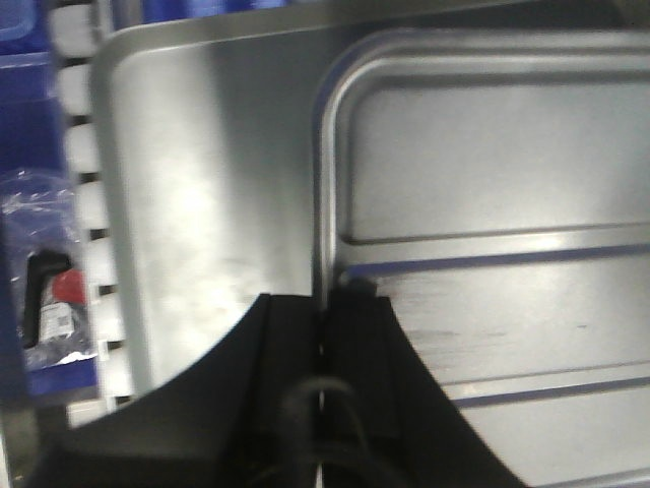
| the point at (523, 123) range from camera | 12.1 centimeters. |
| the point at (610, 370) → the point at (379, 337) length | 9.7 centimeters. |
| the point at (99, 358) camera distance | 27.7 centimeters. |
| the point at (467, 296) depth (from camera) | 13.7 centimeters. |
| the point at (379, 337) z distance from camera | 9.7 centimeters. |
